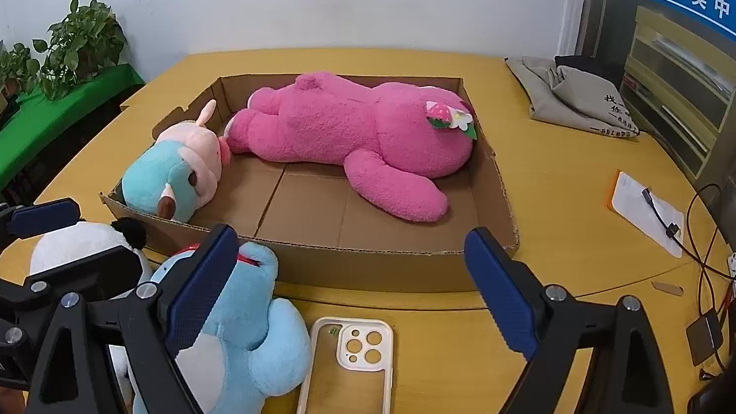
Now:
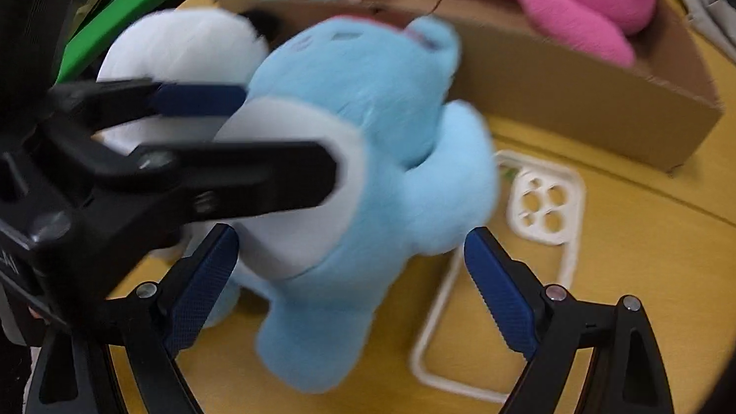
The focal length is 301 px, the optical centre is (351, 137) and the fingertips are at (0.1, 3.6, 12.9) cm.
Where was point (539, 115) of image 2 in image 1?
[353, 284]
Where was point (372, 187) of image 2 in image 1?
[229, 369]
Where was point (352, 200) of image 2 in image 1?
[219, 379]
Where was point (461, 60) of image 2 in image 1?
[279, 269]
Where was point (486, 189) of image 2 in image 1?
[299, 358]
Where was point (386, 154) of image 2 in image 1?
[235, 347]
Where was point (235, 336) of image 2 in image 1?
out of view
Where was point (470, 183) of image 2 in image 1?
[287, 356]
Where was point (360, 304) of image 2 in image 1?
out of view
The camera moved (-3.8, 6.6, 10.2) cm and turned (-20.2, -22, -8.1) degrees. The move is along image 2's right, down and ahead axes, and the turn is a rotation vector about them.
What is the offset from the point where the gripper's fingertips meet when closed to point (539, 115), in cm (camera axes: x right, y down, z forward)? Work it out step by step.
Same point in image 1: (353, 284)
Lens distortion: too large to triangulate
Depth ≈ 18.5 cm
Right of the camera ≈ 13.4 cm
Down from the camera ≈ -1.6 cm
From the fingertips = (right, down, depth) - fingertips = (13.4, -1.6, 18.5) - (0.1, 3.6, 12.9) = (13.3, -5.2, 5.6) cm
Is that point where the fingertips would close? no
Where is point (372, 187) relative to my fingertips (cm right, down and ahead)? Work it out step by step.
Same point in image 1: (229, 369)
Lens distortion: too large to triangulate
Depth ≈ 11.6 cm
Right of the camera = (x - centre x) * depth / focal length = (372 - 351) * 11.6 / 301 = 0.8 cm
Down from the camera = (y - centre y) * depth / focal length = (187 - 137) * 11.6 / 301 = 1.9 cm
From the fingertips = (right, down, depth) - fingertips = (0.8, 1.9, 11.6) - (0.1, 3.6, 12.9) = (0.7, -1.7, -1.3) cm
Is that point where the fingertips would close? no
